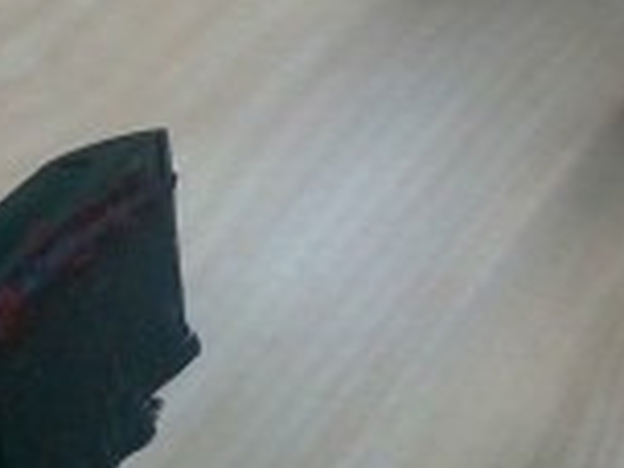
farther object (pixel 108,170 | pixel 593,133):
pixel 593,133
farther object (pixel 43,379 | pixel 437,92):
pixel 437,92
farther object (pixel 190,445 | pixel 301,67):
pixel 301,67
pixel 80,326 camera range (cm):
8.2
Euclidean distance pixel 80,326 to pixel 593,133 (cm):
16.6
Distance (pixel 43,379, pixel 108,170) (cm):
2.3
